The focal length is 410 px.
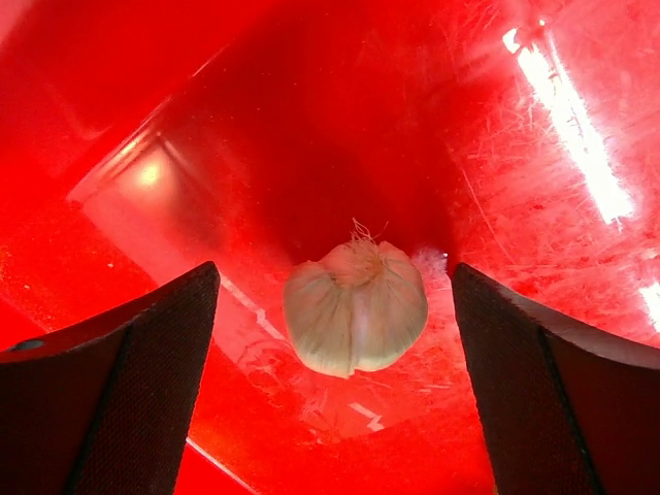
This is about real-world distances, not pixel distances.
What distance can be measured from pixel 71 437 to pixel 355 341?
0.080 m

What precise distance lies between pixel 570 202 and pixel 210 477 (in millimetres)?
230

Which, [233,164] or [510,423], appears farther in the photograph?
[233,164]

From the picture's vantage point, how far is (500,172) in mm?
126

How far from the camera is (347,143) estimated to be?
0.417ft

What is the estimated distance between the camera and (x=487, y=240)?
13.9cm

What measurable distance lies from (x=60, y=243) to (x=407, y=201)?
0.137 m

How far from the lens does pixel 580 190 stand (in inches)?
4.97

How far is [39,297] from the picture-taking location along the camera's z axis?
17.5cm

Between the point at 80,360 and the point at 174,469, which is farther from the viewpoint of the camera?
the point at 174,469

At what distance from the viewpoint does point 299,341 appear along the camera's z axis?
0.134 metres

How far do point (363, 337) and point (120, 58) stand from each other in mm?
113

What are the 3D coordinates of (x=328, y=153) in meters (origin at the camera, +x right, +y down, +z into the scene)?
(-0.005, -0.027, 0.129)

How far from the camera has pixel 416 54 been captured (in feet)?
0.369

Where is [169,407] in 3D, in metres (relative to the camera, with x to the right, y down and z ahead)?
(-0.047, 0.045, 0.107)

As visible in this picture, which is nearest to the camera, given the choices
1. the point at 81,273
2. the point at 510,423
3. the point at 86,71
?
the point at 510,423

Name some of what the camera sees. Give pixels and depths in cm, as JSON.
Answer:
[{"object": "white garlic bulb", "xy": [356, 306], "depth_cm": 13.1}]

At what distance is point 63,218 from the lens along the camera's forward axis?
0.154m
